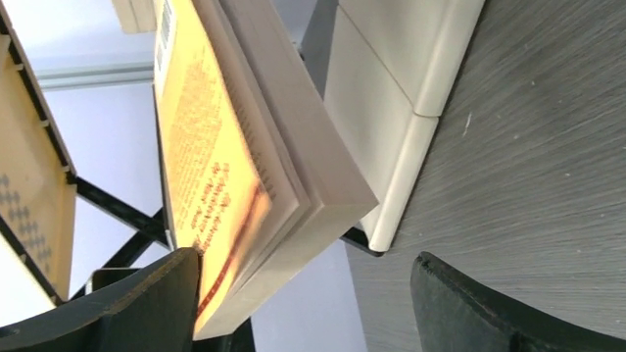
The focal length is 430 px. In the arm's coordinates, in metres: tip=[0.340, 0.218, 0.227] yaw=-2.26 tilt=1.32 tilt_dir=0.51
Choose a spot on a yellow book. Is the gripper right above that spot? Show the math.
Yellow book: pixel (218, 199)
Where the gripper would land: (301, 258)
Offset right in the image ≈ -0.035 m
Offset up in the image ≈ 0.009 m
Image right, in the arm's axes = (cos(yaw), sin(yaw)) = (cos(-2.26), sin(-2.26)) = (-0.636, -0.772)
Image up, in the arm's axes = (-sin(yaw), cos(yaw)) = (0.772, -0.636)
Move = offset right · image right + offset up · image up = -0.035 · (-0.636, -0.772) + 0.009 · (0.772, -0.636) = (0.029, 0.021) m
New position = tip + move = (0.340, 0.218) + (0.029, 0.021) = (0.369, 0.239) m
Length of the move = √(0.029² + 0.021²) = 0.036 m
Lined up (within 0.02 m)? 0.036 ≥ 0.02, so no
